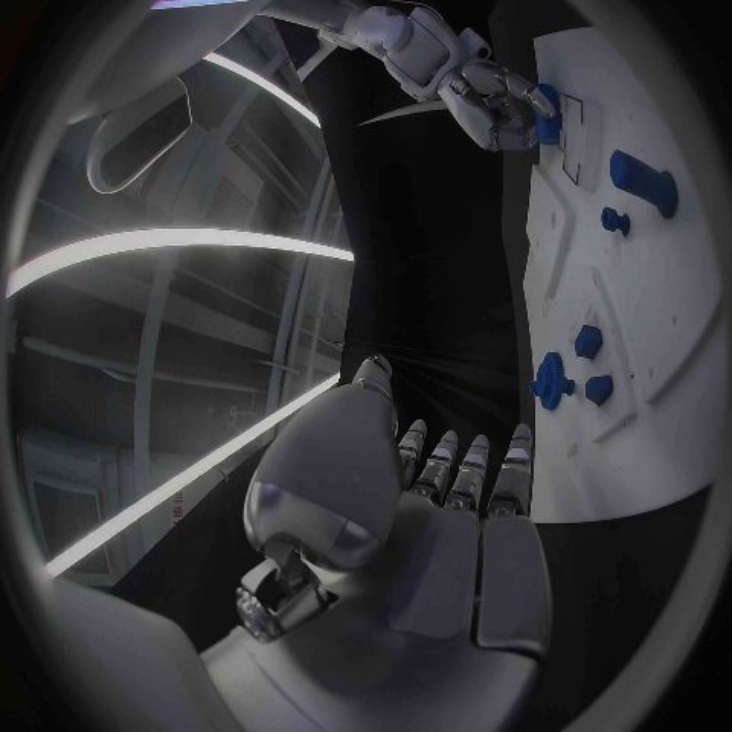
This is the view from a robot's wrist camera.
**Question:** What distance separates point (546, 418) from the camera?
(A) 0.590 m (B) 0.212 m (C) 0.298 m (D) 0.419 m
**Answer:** B

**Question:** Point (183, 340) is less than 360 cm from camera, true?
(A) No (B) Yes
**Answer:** B

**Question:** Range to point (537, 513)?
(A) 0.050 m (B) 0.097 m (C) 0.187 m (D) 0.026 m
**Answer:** C

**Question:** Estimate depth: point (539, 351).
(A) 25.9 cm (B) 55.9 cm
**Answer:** A

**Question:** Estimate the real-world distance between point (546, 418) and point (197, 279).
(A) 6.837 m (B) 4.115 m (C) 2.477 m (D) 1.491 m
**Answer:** C

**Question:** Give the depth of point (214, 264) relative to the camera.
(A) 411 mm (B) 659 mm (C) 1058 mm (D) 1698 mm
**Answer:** D

